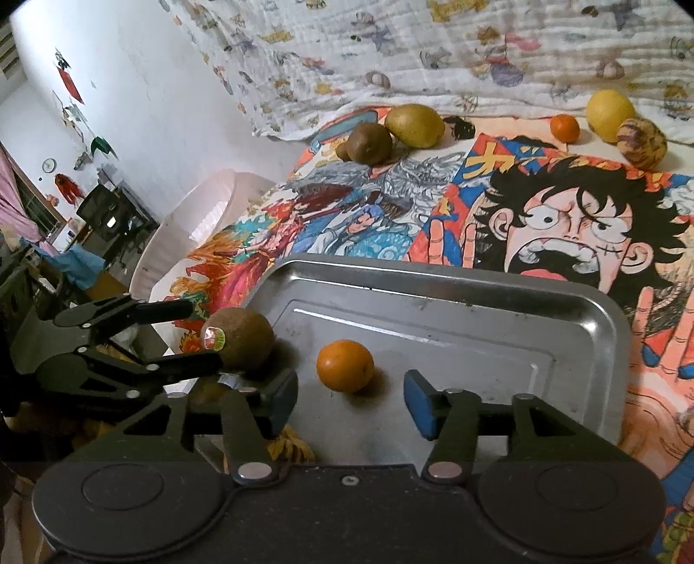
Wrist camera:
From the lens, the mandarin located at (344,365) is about 18 cm away.
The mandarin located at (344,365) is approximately 4 cm in width.
